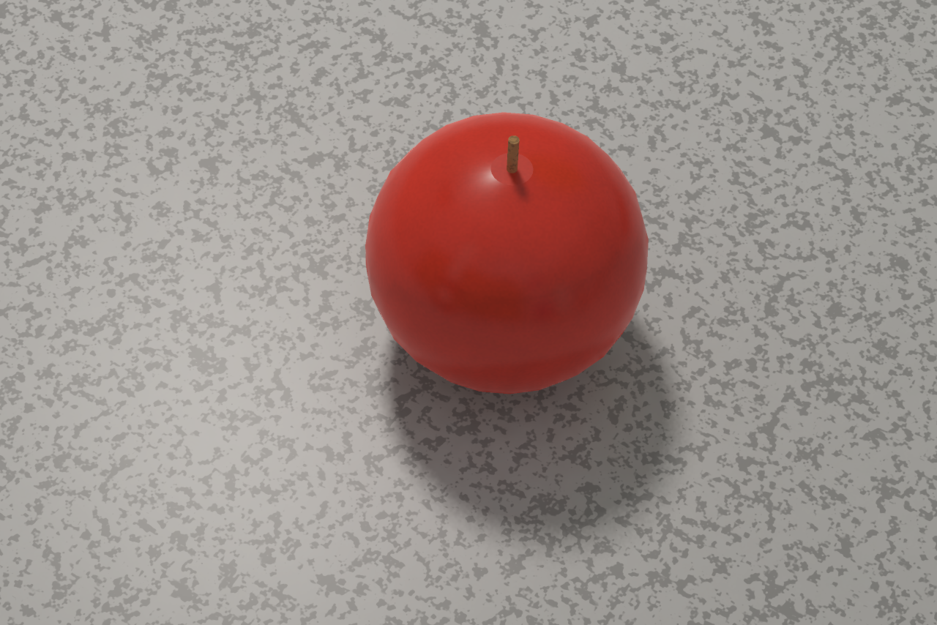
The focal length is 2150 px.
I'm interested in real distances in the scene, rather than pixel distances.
### What's the as-the-crow-flies distance from point (557, 296) to point (461, 369)? Roughly is fine. Tell me briefly.
0.03 meters

### Range to point (652, 227)? Roughly is fine. Tell me briefly.
That's 0.56 meters.

### does point (482, 109) sit closer to the lens than point (479, 380) does
Yes or no?
No

